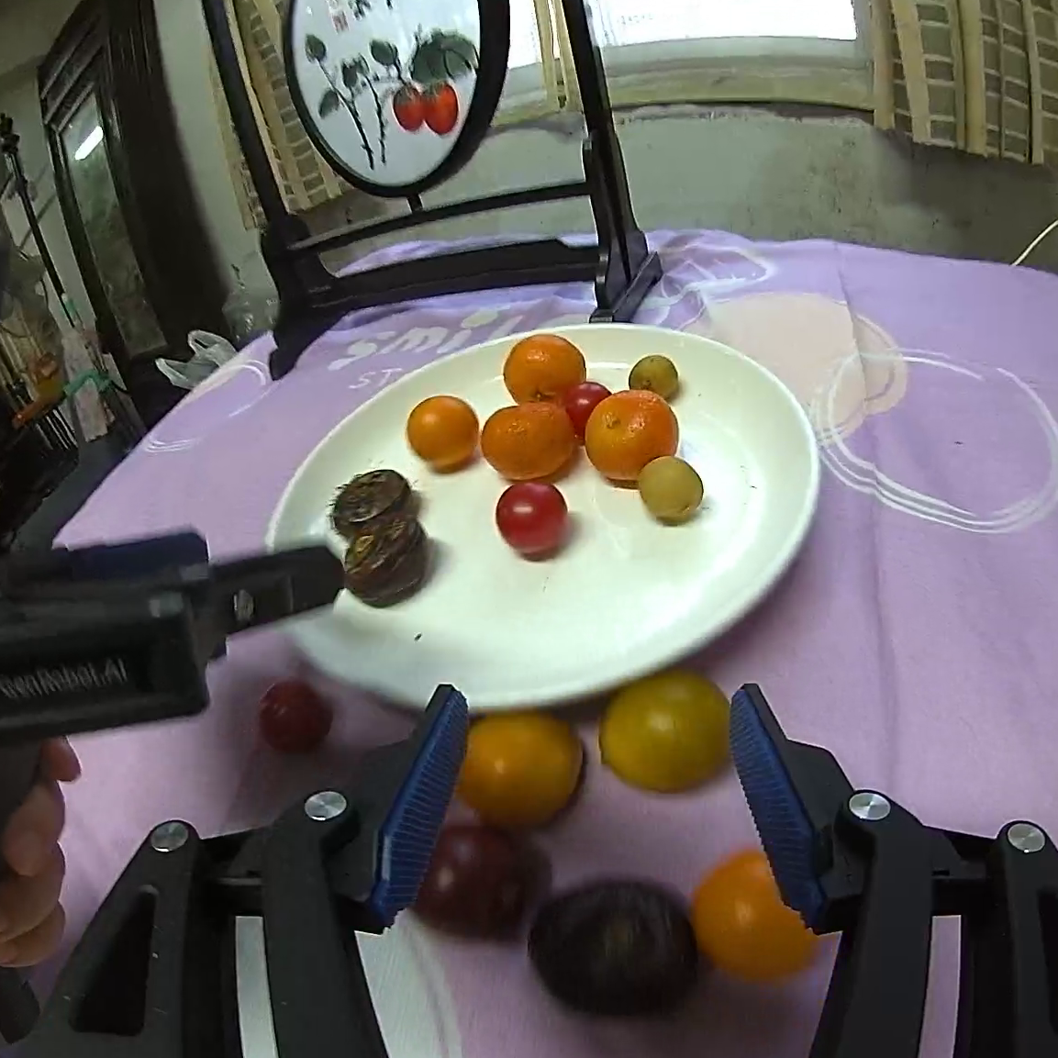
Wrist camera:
More than 4 cm wide: is that true of the cherry tomato near (529, 509)?
no

I'd like the distance from the camera to the cherry tomato near (529, 509). No need to be exact.
23 cm

I'd like to know which is nearer the camera: the dark brown wrinkled fruit near (615, 948) or the white plate.
the dark brown wrinkled fruit

